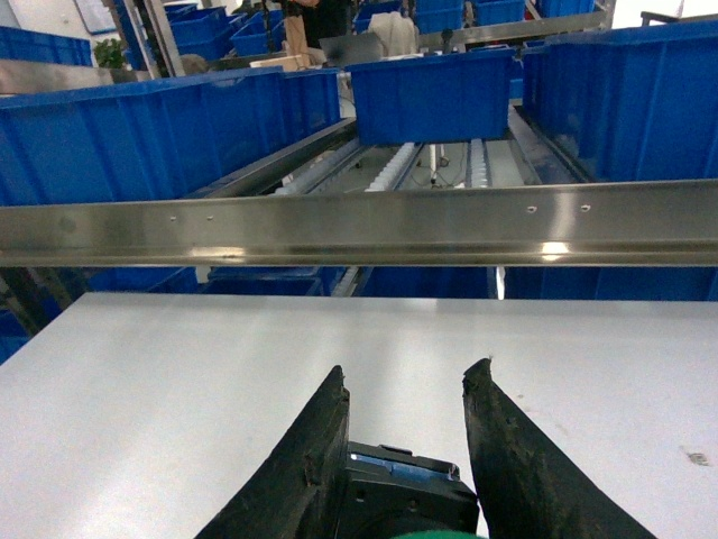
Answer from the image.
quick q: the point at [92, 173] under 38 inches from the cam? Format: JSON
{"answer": true}

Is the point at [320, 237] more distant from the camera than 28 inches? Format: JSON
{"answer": false}

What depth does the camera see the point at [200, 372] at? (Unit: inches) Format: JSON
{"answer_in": 23}

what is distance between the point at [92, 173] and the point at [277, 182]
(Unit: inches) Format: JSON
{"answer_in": 13}

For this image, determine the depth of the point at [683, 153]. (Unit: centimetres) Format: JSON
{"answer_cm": 47}

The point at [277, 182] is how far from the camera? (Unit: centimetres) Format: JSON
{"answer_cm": 86}

